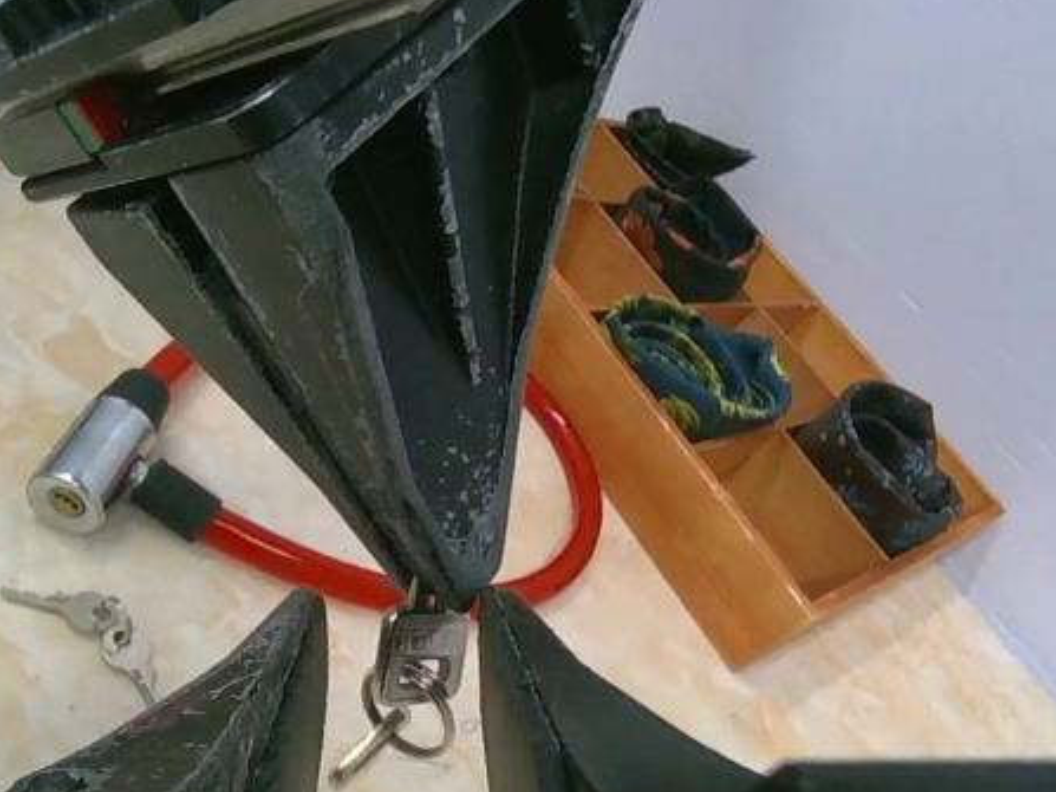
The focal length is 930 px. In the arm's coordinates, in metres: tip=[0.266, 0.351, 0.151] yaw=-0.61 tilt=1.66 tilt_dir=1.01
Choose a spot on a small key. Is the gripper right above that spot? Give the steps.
Small key: pixel (126, 646)
Where the gripper would land: (409, 608)
Offset right in the picture ≈ -0.023 m
Offset up in the picture ≈ 0.067 m, ignoring height (the point only appears below the landing spot because of the viewpoint)
Picture right, in the arm's axes = (cos(yaw), sin(yaw)) = (cos(-0.61), sin(-0.61)) = (0.820, -0.573)
Picture up, in the arm's axes = (-sin(yaw), cos(yaw)) = (0.573, 0.820)
Move = offset right × picture right + offset up × picture up = -0.023 × (0.820, -0.573) + 0.067 × (0.573, 0.820) = (0.020, 0.068) m
New position = tip + move = (0.266, 0.351) + (0.020, 0.068) = (0.286, 0.419) m
Length of the move = √(0.020² + 0.068²) = 0.071 m
Lined up (within 0.02 m)? 0.071 ≥ 0.02, so no
